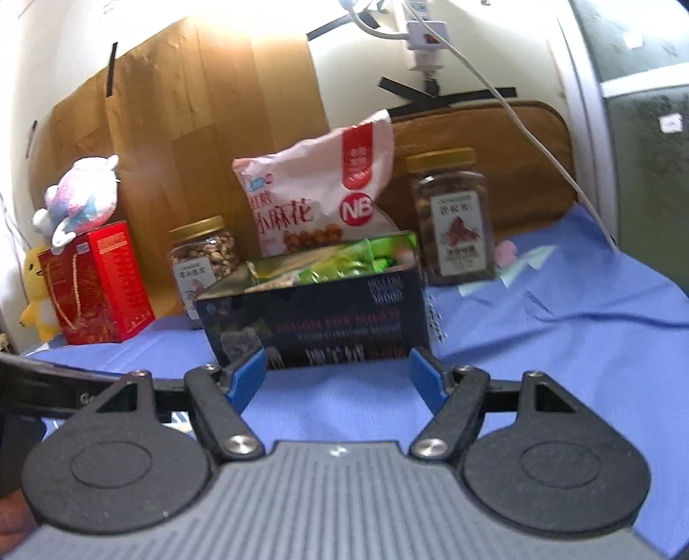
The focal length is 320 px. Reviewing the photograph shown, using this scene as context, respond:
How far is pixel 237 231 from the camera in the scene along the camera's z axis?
50.9 cm

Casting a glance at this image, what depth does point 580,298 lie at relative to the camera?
24.5 centimetres

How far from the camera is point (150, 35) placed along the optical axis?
40.1cm

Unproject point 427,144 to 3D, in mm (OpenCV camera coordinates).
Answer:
(131, -190, 418)

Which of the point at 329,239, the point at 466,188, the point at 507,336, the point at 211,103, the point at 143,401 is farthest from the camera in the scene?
the point at 211,103

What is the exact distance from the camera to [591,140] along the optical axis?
0.352 m

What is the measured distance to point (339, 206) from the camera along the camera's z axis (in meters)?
0.394

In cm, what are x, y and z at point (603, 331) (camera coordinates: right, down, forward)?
(22.1, 4.4, 19.3)

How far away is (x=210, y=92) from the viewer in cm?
43.3

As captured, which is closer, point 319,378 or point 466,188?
point 319,378

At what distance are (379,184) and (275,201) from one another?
0.140 meters

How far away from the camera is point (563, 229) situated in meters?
0.397

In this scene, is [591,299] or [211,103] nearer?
[591,299]

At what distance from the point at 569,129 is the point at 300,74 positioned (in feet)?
1.487

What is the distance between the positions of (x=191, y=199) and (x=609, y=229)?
0.698 metres

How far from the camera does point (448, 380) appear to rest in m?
0.093

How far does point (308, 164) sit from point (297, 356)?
258 millimetres

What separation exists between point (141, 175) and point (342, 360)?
20.02 inches

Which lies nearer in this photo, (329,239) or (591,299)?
(591,299)

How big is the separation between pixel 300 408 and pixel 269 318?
7.9 centimetres

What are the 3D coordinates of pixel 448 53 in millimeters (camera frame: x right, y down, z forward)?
(174, -345, 384)

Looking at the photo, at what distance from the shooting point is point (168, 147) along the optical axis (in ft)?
1.551

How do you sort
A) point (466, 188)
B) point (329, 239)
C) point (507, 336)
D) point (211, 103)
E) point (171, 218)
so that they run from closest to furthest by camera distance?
point (507, 336) → point (466, 188) → point (329, 239) → point (211, 103) → point (171, 218)
